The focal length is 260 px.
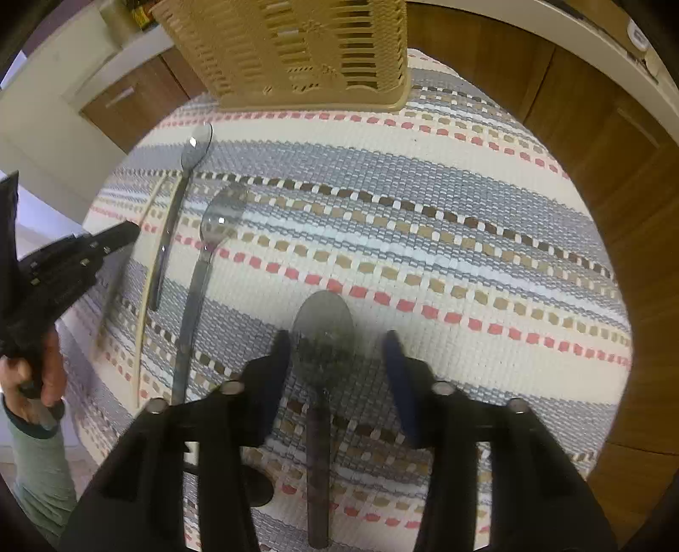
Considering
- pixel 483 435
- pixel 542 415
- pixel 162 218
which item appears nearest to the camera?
pixel 483 435

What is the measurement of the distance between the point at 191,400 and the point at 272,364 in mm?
98

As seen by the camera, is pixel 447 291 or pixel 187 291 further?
pixel 187 291

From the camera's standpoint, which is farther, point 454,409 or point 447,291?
point 447,291

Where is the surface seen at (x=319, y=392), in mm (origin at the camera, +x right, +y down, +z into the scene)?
(-10, 61, 128)

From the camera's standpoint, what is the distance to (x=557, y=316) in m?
0.112

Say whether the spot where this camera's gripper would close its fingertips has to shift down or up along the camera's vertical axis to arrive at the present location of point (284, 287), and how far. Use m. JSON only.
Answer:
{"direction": "up", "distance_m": 0.030}

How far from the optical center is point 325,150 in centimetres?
16.9

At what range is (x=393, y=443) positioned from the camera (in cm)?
11.4

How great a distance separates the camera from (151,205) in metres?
0.193

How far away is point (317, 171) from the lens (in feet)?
0.540

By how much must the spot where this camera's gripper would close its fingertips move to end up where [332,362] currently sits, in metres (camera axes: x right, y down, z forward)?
(-0.004, 0.008, 0.002)

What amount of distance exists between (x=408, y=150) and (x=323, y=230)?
0.080 m

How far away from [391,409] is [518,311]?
0.087 metres

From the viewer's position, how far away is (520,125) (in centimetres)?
14.8

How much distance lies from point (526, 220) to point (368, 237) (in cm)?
10.3

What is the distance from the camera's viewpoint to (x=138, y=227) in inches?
7.31

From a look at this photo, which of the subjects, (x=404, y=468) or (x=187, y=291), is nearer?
(x=404, y=468)

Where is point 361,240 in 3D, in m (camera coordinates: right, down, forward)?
(0.013, -0.020, 0.146)

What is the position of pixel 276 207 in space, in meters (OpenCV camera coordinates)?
(-0.040, -0.045, 0.162)

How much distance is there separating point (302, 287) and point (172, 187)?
16.2 centimetres

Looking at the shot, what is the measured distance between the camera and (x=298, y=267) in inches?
5.84

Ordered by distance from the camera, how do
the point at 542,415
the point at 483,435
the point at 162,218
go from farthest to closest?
1. the point at 162,218
2. the point at 542,415
3. the point at 483,435

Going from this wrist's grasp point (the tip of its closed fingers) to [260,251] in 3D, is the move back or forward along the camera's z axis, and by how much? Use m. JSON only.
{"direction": "forward", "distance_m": 0.027}

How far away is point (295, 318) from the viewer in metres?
0.141

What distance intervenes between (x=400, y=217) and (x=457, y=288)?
0.052 m

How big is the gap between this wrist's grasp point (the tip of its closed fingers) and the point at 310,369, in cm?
2.1
